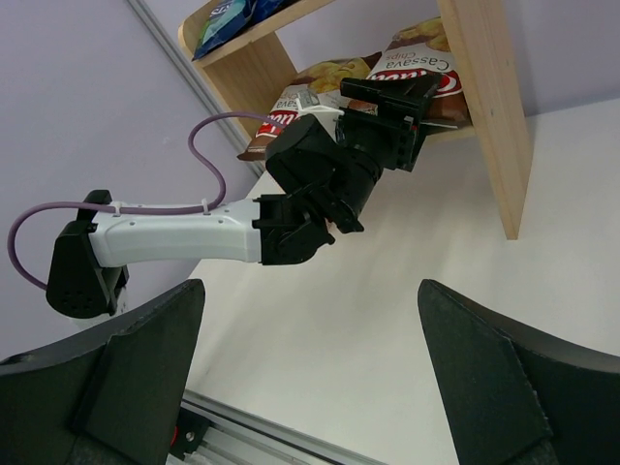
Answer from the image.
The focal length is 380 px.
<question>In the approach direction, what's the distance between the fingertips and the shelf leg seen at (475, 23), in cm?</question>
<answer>About 38cm.</answer>
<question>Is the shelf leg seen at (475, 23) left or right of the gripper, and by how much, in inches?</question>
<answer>Roughly 7in to the right.</answer>
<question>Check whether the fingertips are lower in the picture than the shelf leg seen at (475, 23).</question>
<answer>Yes.</answer>
